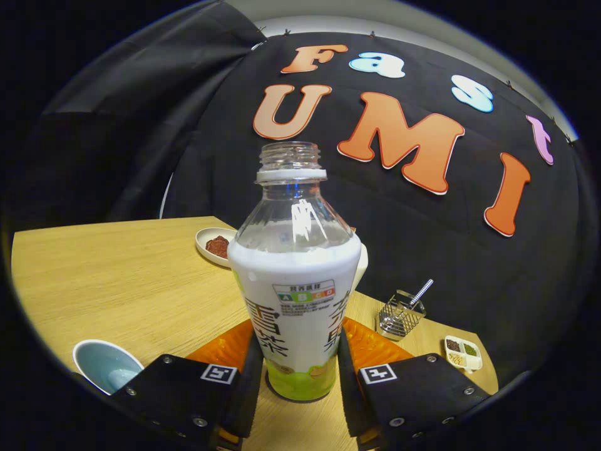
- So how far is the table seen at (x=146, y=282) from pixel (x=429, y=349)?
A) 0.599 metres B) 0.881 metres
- A
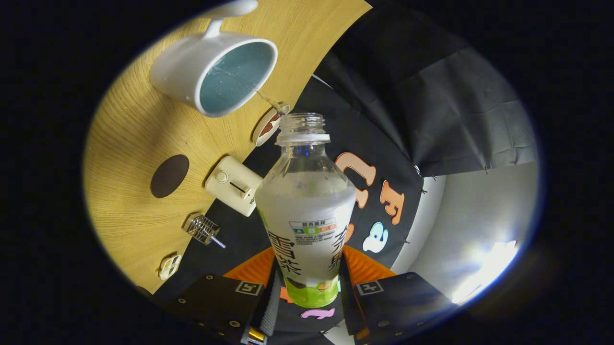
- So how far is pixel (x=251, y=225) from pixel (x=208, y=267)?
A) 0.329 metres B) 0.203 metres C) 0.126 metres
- A
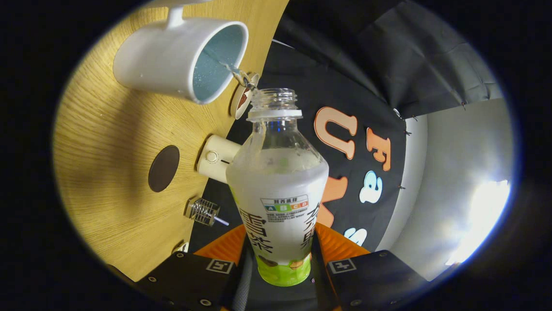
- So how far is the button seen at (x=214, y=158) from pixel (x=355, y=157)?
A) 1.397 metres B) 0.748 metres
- B
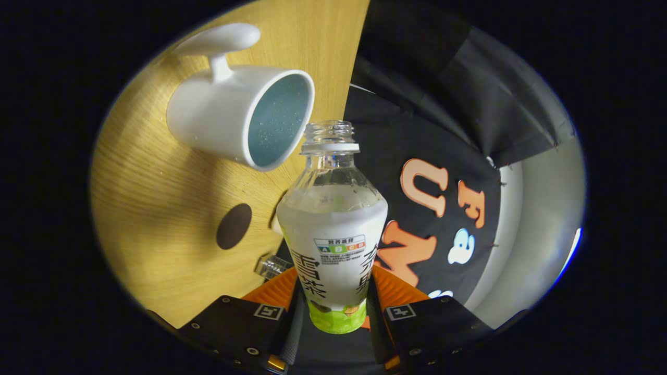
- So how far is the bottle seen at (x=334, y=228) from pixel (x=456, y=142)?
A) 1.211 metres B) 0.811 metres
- A
